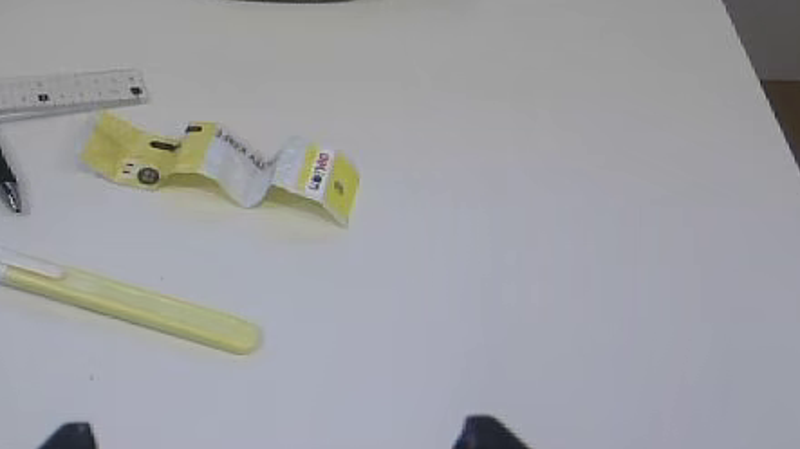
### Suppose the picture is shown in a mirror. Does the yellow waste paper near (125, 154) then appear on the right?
Yes

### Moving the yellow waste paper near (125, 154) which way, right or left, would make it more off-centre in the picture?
Left

